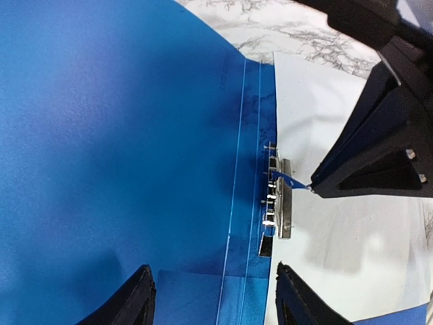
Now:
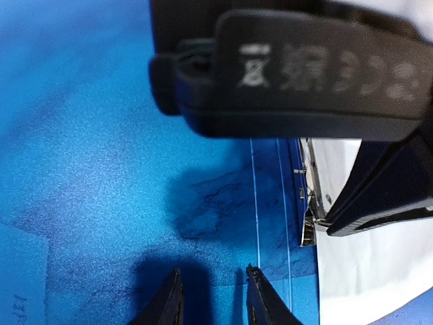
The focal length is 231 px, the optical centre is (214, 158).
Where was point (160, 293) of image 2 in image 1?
on the gripper
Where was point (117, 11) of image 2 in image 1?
[114, 97]
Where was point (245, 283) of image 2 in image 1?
on the gripper
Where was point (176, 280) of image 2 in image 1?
on the gripper
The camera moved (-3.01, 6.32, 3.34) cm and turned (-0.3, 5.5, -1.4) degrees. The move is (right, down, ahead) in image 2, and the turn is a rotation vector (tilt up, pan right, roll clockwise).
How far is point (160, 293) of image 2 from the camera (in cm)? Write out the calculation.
Same point in image 1: it moves with the camera, so can't triangulate
Estimated depth ≈ 7.0 cm
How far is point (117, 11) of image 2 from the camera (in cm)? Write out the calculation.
Same point in image 1: (114, 97)
Lens distortion: too large to triangulate
Estimated depth ≈ 15.7 cm
